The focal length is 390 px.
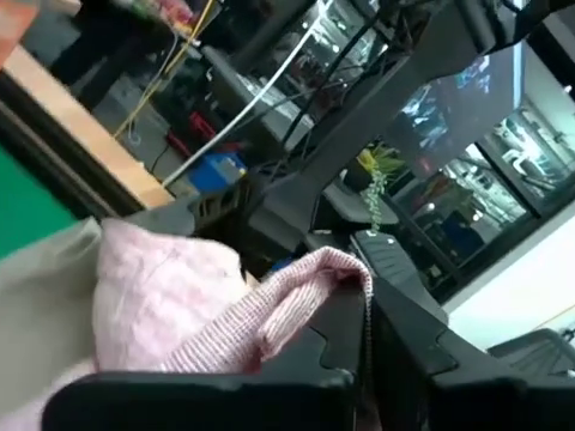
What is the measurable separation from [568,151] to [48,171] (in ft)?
8.503

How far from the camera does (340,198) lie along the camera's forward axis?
2.329ft

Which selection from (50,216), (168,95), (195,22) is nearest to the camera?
(50,216)

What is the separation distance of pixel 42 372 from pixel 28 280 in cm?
5.7

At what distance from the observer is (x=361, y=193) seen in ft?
2.663

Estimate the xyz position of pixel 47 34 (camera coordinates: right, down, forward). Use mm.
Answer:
(-1178, -895, 2022)

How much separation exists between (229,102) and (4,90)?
0.369 metres

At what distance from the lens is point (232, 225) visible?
0.361 meters

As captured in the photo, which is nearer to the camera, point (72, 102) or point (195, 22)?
point (72, 102)

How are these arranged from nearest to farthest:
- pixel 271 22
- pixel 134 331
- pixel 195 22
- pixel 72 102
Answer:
1. pixel 134 331
2. pixel 72 102
3. pixel 271 22
4. pixel 195 22

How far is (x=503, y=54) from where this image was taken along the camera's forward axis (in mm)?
830

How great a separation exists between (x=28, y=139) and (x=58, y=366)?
297 mm

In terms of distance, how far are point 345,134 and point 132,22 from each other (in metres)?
1.789

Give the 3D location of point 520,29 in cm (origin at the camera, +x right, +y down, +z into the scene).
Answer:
(20.2, -16.2, 31.8)

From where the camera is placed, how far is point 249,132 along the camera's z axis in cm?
74.0

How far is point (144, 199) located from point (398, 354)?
0.468 meters

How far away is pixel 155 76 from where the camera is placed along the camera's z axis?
7.128 ft

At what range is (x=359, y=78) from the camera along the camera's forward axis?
0.357 m

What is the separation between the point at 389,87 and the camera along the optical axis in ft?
1.118

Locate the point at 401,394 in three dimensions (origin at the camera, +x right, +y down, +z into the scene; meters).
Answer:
(0.022, 0.034, 0.072)

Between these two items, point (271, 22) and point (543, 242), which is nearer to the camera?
point (271, 22)

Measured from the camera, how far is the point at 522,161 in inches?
87.76
